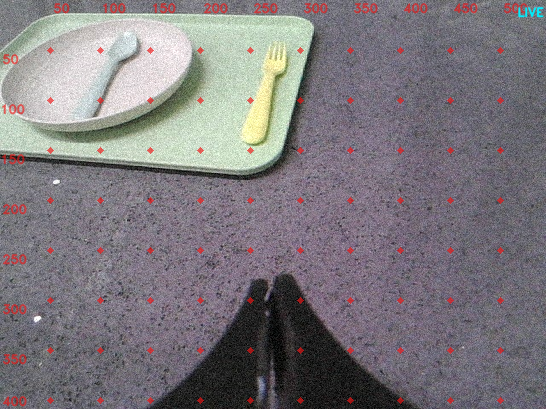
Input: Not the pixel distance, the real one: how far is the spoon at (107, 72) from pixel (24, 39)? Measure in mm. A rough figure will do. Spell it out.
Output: one hundred seventy millimetres
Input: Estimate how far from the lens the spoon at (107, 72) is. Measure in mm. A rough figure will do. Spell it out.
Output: four hundred sixty-two millimetres
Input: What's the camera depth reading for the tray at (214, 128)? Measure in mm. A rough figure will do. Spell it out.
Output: four hundred one millimetres
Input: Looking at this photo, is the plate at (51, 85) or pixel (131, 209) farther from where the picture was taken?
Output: the plate at (51, 85)
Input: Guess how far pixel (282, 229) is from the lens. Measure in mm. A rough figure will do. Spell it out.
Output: three hundred sixteen millimetres
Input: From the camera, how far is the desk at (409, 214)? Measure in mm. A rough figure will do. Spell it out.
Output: three hundred sixteen millimetres
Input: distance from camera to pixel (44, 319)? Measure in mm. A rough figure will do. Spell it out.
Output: two hundred eighty-two millimetres
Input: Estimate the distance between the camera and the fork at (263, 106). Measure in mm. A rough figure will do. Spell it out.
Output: four hundred two millimetres
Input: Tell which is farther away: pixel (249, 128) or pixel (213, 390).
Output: pixel (249, 128)
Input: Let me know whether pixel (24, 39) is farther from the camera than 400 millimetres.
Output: yes
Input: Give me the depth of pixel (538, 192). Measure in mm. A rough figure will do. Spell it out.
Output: three hundred twenty millimetres
